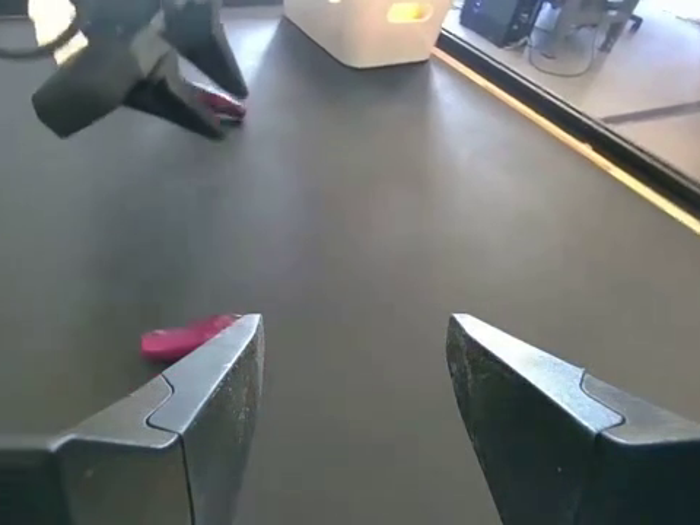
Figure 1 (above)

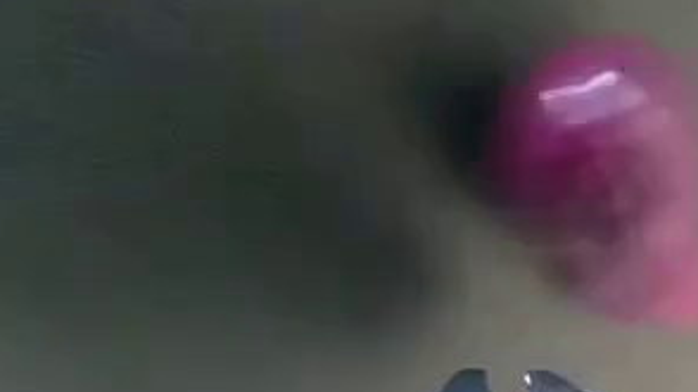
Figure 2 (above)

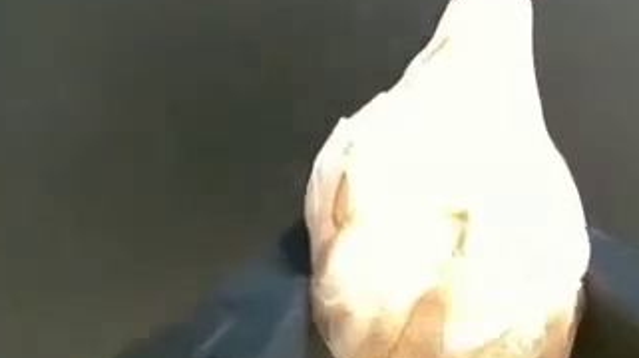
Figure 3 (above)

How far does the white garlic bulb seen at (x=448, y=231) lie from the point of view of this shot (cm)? 7.5
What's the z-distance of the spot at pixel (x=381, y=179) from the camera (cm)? 7.9
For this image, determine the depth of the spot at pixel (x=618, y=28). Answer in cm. 13.4
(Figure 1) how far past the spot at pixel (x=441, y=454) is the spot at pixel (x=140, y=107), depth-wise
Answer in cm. 7.3
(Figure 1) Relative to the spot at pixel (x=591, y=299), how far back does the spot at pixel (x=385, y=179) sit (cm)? 6.5
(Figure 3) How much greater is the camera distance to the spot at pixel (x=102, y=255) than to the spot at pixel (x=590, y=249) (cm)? 5.4
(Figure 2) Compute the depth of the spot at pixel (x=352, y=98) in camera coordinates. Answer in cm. 9.3
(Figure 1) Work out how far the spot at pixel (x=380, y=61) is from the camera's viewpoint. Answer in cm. 53.7
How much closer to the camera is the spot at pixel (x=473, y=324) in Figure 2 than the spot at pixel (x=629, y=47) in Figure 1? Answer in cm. 337.4
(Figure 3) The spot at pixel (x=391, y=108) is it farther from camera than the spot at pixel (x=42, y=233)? no
